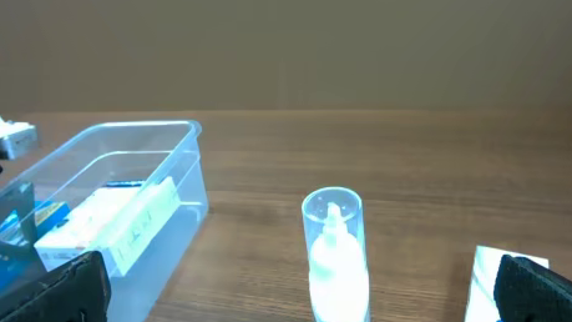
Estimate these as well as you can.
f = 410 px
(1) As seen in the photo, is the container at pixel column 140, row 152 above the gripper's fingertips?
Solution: Yes.
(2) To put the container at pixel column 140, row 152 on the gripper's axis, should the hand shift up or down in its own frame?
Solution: You'd move down.
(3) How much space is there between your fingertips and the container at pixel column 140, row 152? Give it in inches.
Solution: Close to 14.6 in.
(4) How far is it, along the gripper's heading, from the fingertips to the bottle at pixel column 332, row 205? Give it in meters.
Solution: The bottle at pixel column 332, row 205: 0.089 m.
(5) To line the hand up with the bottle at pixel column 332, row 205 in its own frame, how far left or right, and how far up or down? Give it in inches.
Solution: Go 0.3 in to the right and 1.8 in down.
